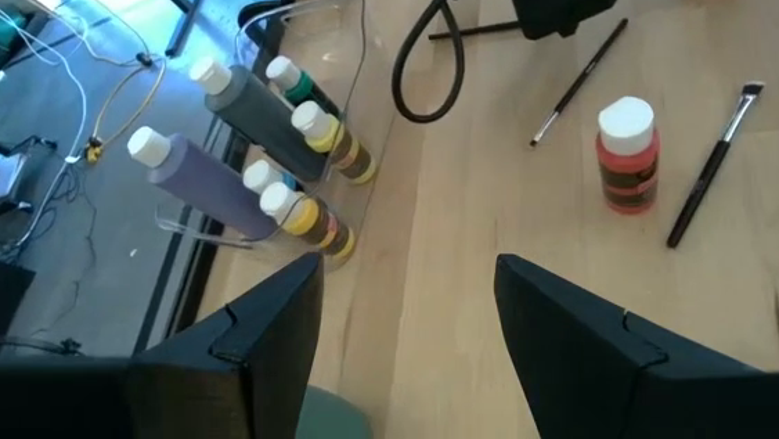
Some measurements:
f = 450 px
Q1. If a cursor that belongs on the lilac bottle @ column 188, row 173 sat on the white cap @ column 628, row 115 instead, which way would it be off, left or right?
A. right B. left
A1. A. right

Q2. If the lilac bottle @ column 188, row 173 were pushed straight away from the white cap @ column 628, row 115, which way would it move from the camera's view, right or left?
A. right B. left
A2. B. left

